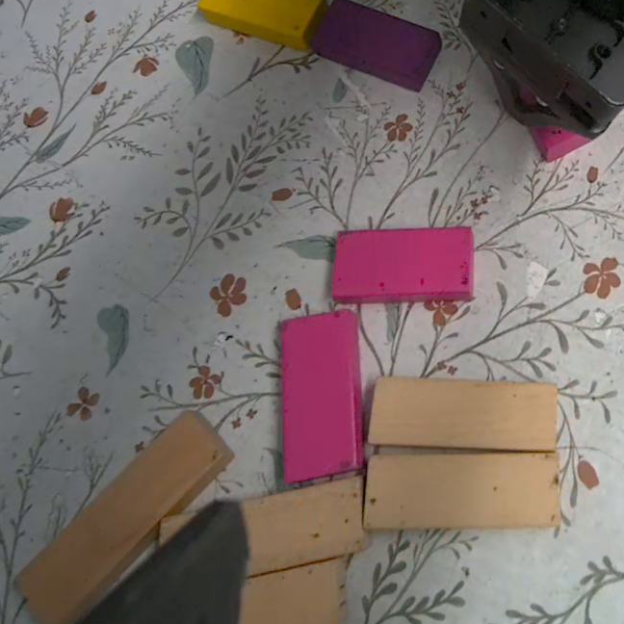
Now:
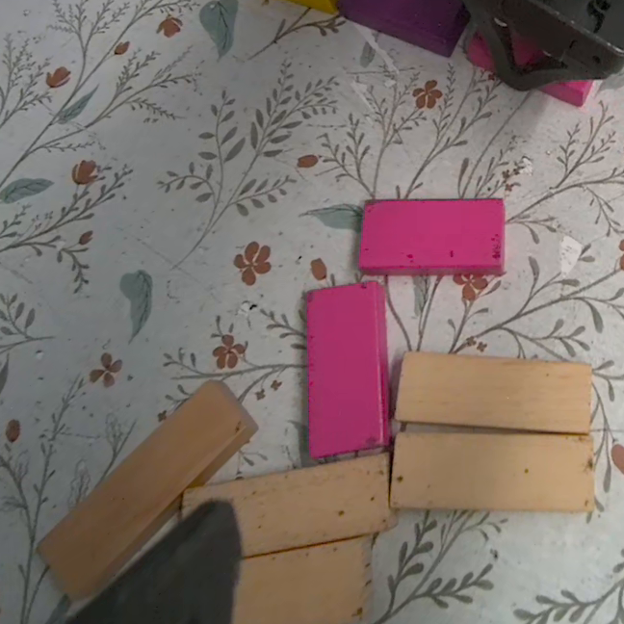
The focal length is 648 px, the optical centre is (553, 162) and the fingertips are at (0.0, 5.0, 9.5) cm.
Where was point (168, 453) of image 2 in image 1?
[144, 483]
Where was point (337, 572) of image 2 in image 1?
[313, 594]
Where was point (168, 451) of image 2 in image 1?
[144, 481]
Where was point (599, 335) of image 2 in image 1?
[564, 356]
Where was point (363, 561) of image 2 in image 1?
[338, 583]
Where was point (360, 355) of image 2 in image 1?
[334, 381]
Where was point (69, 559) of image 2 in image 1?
[46, 592]
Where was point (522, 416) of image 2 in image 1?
[492, 436]
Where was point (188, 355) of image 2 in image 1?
[165, 387]
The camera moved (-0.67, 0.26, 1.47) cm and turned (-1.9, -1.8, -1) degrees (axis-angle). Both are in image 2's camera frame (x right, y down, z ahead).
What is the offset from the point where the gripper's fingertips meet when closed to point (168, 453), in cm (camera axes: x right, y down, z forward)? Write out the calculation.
Same point in image 1: (144, 483)
Lens distortion: small
Corrected for the turn = (144, 483) rotated by (1.9, 1.8, 1) degrees = (173, 444)
Shift in y = 444 − 453 = -9 px, too small to triangulate
Depth ≈ 24.4 cm
Right of the camera ≈ -14.5 cm
Down from the camera ≈ 10.3 cm
From the fingertips = (right, down, depth) − fingertips = (-14.5, 10.3, 24.4) − (0.0, 5.0, 9.5) = (-14.5, 5.3, 14.9) cm
Would the fingertips close on that exact spot? no
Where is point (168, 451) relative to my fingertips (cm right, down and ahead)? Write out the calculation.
Same point in image 1: (144, 481)
Lens distortion: small
Corrected for the turn = (144, 481) rotated by (1.9, 1.8, 1) degrees = (173, 442)
Shift in y = 442 − 451 = -9 px, too small to triangulate
Depth ≈ 24.4 cm
Right of the camera ≈ -14.5 cm
Down from the camera ≈ 10.2 cm
From the fingertips = (right, down, depth) − fingertips = (-14.5, 10.2, 24.4) − (0.0, 5.0, 9.5) = (-14.5, 5.2, 14.9) cm
Would the fingertips close on that exact spot? no
